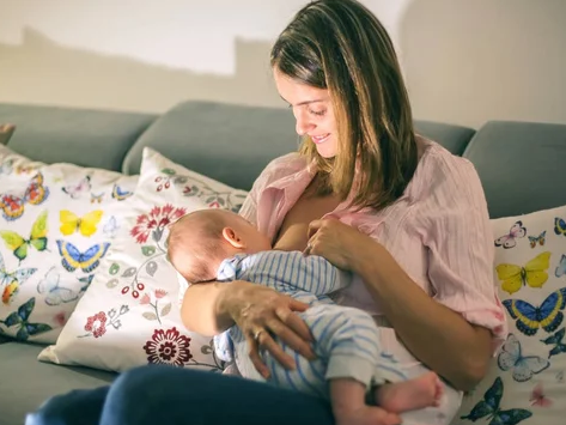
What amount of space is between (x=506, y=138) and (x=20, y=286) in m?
1.15

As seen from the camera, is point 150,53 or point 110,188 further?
point 150,53

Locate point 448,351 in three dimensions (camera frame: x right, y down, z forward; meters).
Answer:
(0.26, 0.21, 1.34)

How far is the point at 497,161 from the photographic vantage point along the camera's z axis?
179cm

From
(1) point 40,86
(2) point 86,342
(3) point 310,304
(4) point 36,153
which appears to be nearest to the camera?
(3) point 310,304

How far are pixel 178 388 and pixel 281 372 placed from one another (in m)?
0.20

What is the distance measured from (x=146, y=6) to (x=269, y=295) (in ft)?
5.29

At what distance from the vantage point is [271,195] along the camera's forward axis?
5.64ft

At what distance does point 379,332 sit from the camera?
137 cm

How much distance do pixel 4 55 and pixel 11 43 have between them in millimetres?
60

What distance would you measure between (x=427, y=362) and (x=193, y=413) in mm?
405

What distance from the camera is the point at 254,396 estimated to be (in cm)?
118

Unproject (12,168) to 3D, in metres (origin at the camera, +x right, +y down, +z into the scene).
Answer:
(-0.67, -0.11, 2.18)

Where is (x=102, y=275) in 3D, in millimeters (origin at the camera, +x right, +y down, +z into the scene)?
(-391, 138, 1892)

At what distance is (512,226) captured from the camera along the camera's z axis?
5.25 ft

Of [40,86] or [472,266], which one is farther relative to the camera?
[40,86]

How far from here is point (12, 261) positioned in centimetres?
207

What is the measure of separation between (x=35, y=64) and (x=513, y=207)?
1.94m

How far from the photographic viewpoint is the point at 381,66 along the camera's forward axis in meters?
1.49

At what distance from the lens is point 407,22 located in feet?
7.25

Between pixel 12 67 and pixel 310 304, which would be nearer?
pixel 310 304

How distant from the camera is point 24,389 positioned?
1.68 metres

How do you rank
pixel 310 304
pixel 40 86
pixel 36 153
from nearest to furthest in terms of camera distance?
pixel 310 304 → pixel 36 153 → pixel 40 86
